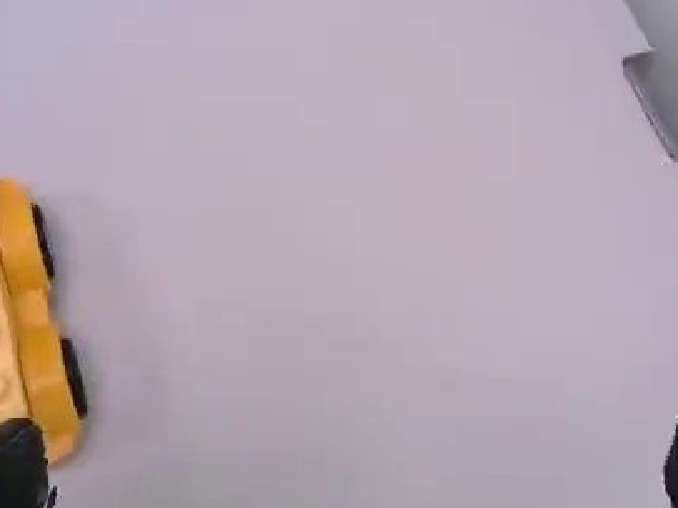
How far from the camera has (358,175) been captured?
0.287 m

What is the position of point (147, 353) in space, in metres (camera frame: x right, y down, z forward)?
(-0.069, 0.036, 0.241)

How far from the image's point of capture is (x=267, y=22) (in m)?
0.297

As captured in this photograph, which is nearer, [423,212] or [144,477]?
[144,477]

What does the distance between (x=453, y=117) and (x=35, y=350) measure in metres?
0.206

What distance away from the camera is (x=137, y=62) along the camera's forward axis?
27.3 centimetres

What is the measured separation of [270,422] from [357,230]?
0.086 metres

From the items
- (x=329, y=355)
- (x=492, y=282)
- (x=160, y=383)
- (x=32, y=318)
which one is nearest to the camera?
(x=32, y=318)

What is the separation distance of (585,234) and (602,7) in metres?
0.148

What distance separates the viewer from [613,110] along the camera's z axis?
13.53 inches

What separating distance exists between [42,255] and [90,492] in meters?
0.080

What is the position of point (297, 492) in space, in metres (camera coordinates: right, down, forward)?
(-0.015, 0.086, 0.242)

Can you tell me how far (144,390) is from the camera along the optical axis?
23.8 cm

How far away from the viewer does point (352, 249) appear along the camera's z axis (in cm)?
27.6

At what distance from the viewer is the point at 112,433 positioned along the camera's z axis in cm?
23.1

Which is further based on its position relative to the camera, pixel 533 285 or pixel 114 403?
pixel 533 285

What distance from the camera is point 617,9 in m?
0.370

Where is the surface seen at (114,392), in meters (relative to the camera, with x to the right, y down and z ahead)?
(-0.079, 0.048, 0.235)

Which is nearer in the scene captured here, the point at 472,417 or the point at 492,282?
the point at 472,417

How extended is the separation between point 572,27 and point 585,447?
0.223 m

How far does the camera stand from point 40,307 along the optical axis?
8.58 inches

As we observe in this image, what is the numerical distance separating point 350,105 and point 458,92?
59 mm

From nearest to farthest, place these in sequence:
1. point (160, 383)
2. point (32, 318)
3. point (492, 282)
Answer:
1. point (32, 318)
2. point (160, 383)
3. point (492, 282)
